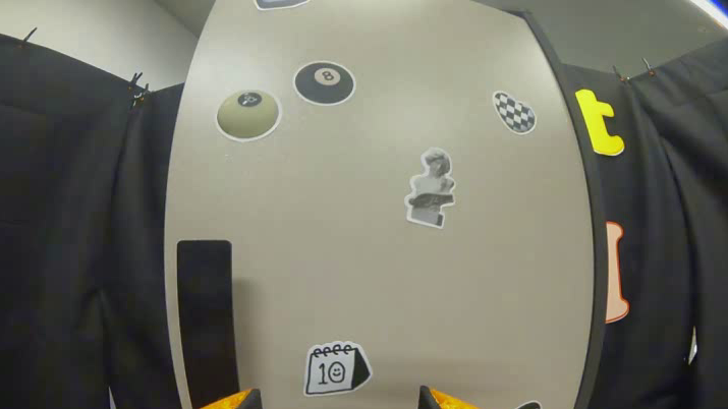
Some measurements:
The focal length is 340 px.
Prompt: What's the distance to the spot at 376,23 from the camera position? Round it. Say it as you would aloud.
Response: eleven inches

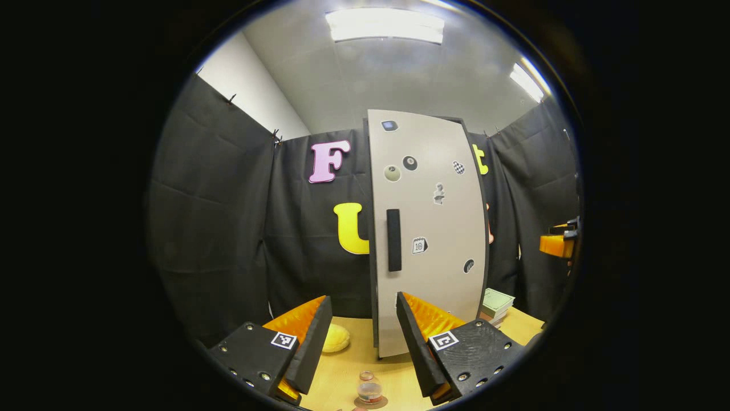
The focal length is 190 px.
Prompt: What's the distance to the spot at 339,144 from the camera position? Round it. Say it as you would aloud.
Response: forty-eight inches

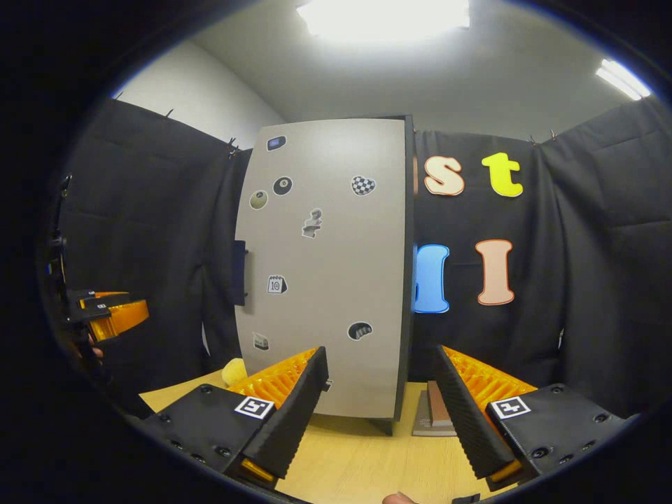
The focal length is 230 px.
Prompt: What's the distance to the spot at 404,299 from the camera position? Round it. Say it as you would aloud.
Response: fifteen inches

